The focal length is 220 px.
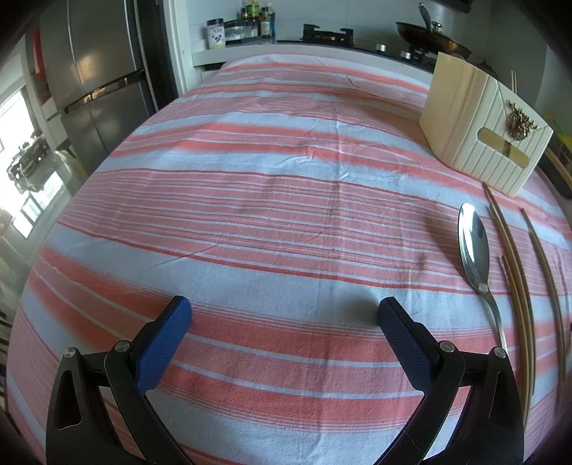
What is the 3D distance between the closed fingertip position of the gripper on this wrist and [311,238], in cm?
3.8

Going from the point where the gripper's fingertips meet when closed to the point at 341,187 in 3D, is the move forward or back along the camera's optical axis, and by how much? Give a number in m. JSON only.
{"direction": "forward", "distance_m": 0.030}

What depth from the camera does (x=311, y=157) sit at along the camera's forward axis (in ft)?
0.598

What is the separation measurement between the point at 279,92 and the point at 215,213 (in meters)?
0.255

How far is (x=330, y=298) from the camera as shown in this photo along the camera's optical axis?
0.112m

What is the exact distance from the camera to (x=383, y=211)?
14.7cm

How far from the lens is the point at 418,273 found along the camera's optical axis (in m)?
0.119

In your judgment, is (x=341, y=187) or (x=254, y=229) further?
(x=341, y=187)

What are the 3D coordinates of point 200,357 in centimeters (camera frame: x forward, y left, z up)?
(9.2, 4.2, -6.0)

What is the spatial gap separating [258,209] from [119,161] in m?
0.199

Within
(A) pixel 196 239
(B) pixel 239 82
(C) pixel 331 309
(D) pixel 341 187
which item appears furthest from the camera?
(B) pixel 239 82

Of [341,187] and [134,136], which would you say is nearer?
[341,187]

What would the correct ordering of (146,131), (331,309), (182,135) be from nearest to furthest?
(331,309) < (182,135) < (146,131)

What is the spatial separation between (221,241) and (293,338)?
0.071 metres

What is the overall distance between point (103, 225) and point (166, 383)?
0.457ft

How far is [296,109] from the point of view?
0.243m

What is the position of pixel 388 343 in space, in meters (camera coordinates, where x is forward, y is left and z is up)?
(0.096, -0.054, -0.055)

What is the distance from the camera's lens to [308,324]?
10.4 cm

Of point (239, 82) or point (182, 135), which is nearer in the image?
point (182, 135)

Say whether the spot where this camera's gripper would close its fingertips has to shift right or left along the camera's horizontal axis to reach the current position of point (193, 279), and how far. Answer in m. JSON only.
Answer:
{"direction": "left", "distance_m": 0.052}

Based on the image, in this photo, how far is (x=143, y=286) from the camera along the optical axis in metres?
0.113

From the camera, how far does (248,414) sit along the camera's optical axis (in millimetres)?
77

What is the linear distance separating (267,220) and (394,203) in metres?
0.097

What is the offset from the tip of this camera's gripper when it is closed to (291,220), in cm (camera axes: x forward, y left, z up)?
(1.1, -0.5, 4.5)

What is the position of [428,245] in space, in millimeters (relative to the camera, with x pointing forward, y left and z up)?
(131, -100, -6)

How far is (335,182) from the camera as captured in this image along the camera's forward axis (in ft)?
0.539

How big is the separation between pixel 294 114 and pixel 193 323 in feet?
0.784
